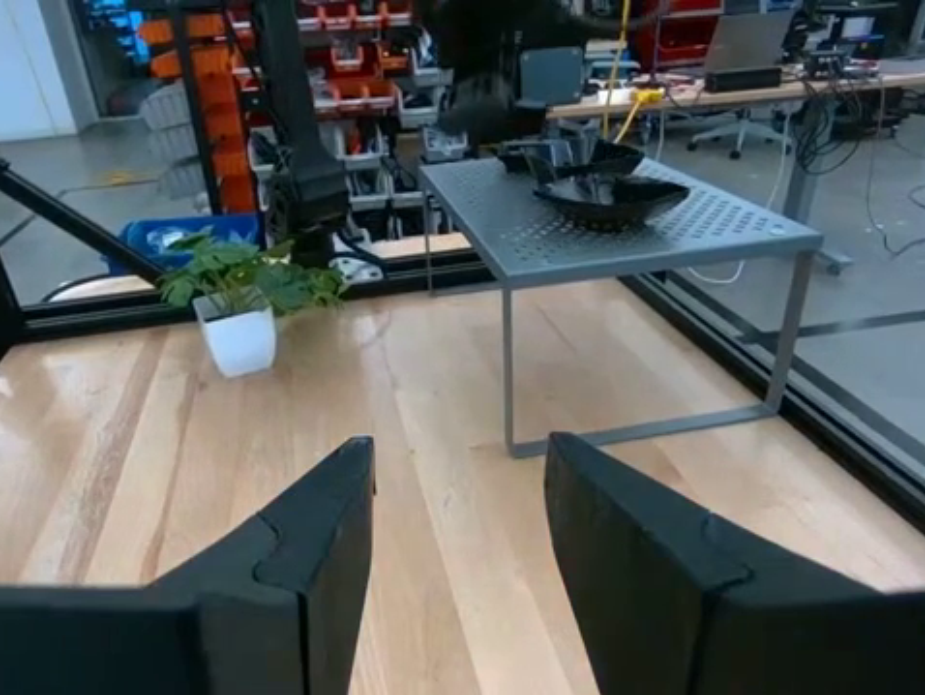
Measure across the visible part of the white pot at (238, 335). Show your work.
Real span ≈ 6.6 cm
Edge pixels: (206, 336), (275, 336)
Span in pixels = 275 − 206 = 69 px
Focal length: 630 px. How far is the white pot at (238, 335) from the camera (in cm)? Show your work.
Distance from the camera = focal length × real span / span in pixels = 630 × 6.6 / 69 = 60.3 cm
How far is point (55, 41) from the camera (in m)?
4.531
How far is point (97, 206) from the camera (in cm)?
347.6
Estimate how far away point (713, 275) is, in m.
2.717
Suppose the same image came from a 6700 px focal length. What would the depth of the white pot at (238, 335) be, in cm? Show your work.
Distance from the camera = focal length × real span / span in pixels = 6700 × 6.6 / 69 = 640.9 cm
